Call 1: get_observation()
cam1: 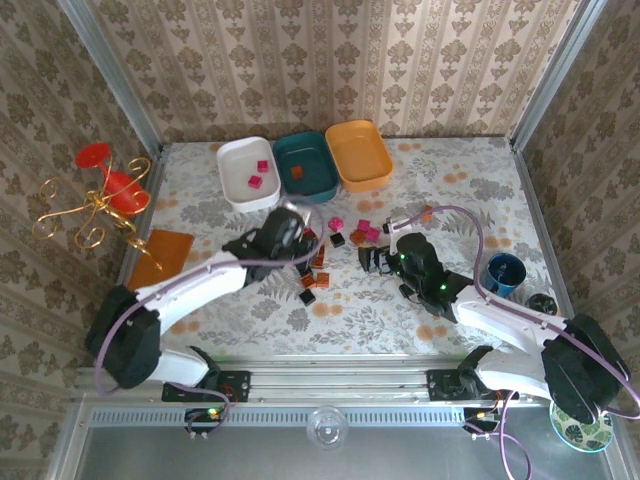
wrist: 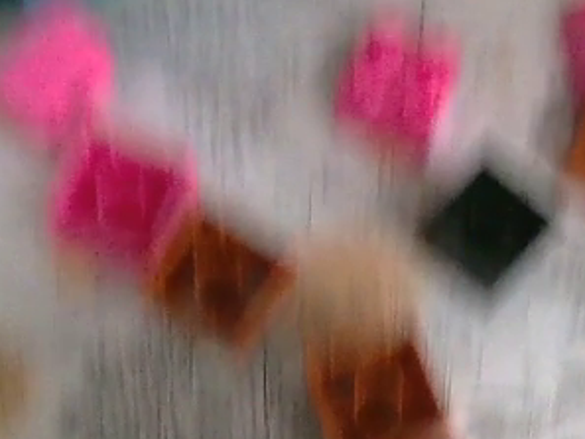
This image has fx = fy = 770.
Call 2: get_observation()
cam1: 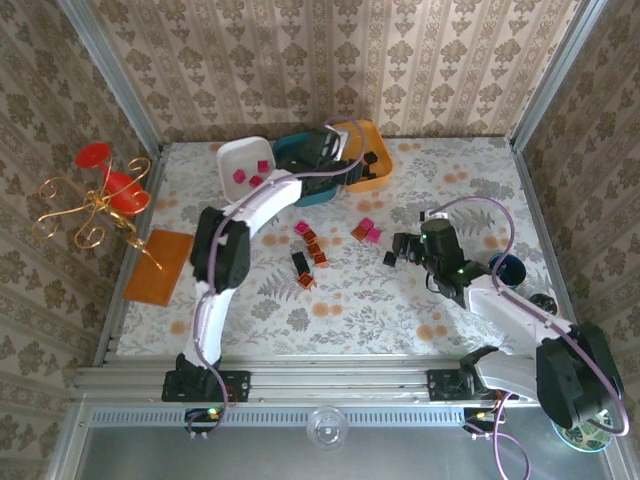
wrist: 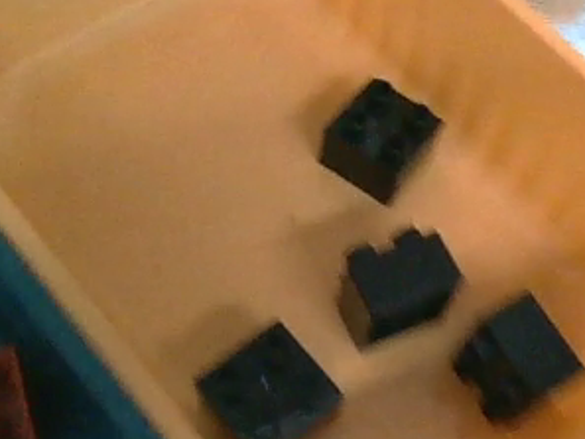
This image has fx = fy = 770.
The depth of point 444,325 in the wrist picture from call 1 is 225 mm.
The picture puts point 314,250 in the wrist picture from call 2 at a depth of 266 mm.
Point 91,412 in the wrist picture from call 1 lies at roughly 215 mm from the camera.
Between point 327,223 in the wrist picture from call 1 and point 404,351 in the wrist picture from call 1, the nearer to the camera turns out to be point 404,351 in the wrist picture from call 1.
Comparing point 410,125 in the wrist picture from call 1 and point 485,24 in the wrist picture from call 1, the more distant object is point 485,24 in the wrist picture from call 1.
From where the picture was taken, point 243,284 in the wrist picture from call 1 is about 209 mm away.
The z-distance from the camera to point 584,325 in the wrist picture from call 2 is 250 mm.
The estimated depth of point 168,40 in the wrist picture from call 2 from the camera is 308 mm.
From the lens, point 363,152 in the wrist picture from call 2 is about 266 mm away.
